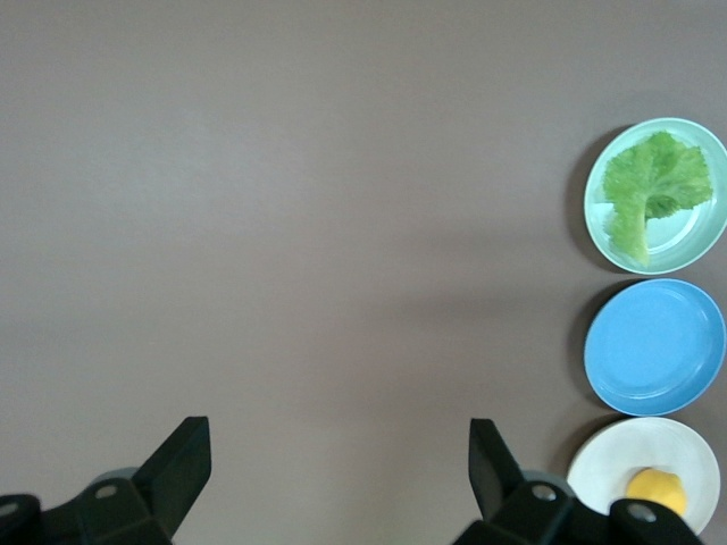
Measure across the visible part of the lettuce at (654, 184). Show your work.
Actual span ≈ 14.5 cm
Edge pixels: (608, 234), (690, 148)
Span in pixels = √((690 - 608)² + (234 - 148)²) = 119 px
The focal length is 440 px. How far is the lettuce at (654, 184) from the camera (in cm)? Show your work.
Distance from the camera = focal length · actual span / span in pixels = 440 · 14.5 / 119 = 53.6 cm
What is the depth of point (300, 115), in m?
0.549
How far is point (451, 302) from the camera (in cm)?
59.9
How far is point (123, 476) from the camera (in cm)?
11.1
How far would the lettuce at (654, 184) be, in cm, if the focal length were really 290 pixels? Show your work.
Distance from the camera = focal length · actual span / span in pixels = 290 · 14.5 / 119 = 35.3 cm
